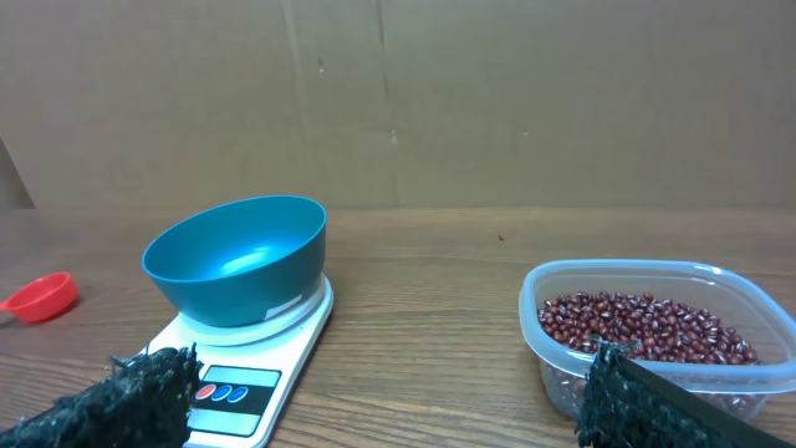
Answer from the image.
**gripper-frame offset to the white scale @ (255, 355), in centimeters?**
Left: 11.9 cm, down: 17.3 cm and forward: 19.0 cm.

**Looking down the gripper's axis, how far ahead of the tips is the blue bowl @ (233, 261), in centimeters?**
31.0 cm.

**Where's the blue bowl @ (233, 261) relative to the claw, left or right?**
Left.

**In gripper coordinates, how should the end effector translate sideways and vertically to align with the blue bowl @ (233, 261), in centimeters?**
Left: 17.9 cm and down: 15.1 cm.

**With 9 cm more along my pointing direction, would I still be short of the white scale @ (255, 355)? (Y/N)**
Y.

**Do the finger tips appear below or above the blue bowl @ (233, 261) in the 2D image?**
Below.

